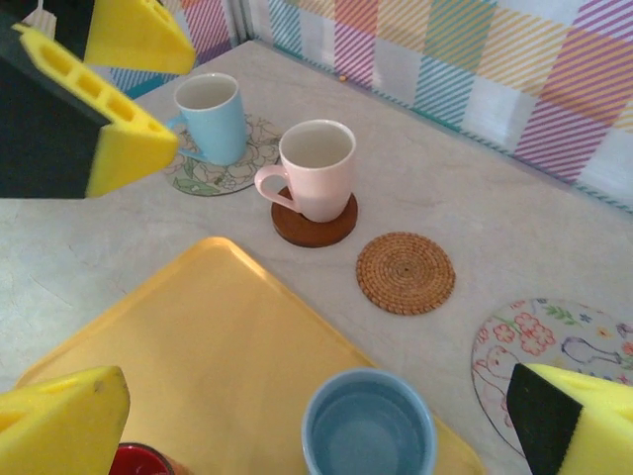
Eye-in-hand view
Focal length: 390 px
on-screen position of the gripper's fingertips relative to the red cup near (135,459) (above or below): above
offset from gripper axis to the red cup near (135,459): left: 13.3 cm, then down: 20.0 cm
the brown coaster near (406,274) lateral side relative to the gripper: right
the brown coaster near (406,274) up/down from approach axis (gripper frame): down: 15.4 cm
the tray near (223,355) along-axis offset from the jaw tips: 23.0 cm
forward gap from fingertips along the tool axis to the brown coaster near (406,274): 30.2 cm
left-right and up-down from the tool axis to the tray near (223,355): left: 9.2 cm, then down: 20.6 cm
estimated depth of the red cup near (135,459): 28.5 cm
